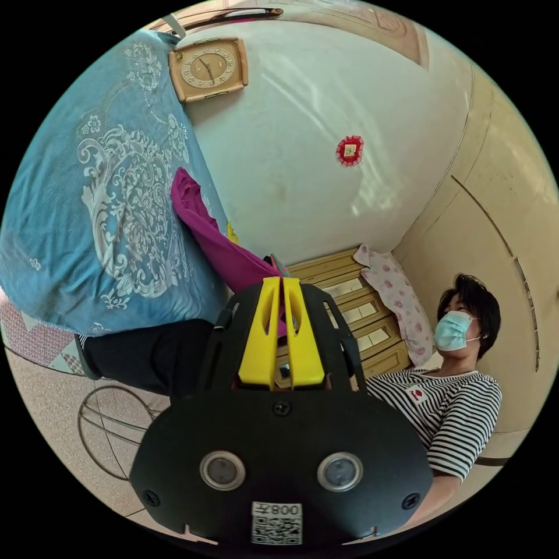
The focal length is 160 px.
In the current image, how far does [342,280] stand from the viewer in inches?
98.36

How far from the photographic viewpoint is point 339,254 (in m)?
2.70

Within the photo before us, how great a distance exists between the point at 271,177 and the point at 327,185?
624 mm

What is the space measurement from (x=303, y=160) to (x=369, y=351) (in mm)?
2465

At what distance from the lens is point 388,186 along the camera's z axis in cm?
164.5

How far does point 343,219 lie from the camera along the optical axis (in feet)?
6.76

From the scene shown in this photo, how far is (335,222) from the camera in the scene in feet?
6.77

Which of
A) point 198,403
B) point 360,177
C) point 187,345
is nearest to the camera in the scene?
point 198,403

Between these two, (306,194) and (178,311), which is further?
(306,194)

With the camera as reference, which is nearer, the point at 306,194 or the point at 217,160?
the point at 217,160

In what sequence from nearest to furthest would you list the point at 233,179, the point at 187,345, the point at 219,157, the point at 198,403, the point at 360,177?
the point at 198,403 < the point at 187,345 < the point at 219,157 < the point at 233,179 < the point at 360,177

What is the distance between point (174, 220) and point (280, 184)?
1.21 metres

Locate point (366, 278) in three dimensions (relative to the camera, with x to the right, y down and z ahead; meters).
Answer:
(1.384, -0.087, 2.426)

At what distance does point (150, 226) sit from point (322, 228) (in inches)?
82.59

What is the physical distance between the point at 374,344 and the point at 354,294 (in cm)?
82.2

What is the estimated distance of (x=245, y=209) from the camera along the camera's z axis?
4.944ft

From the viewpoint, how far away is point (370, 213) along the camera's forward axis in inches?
81.32

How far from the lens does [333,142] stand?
3.537 feet

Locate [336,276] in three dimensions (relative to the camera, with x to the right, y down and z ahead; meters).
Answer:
(0.903, -0.115, 2.534)

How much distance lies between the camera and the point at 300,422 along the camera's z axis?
4.3 centimetres

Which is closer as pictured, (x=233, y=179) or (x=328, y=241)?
(x=233, y=179)

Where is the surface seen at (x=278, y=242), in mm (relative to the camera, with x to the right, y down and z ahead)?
(-33, -538, 2111)

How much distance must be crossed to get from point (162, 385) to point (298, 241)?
7.103 ft
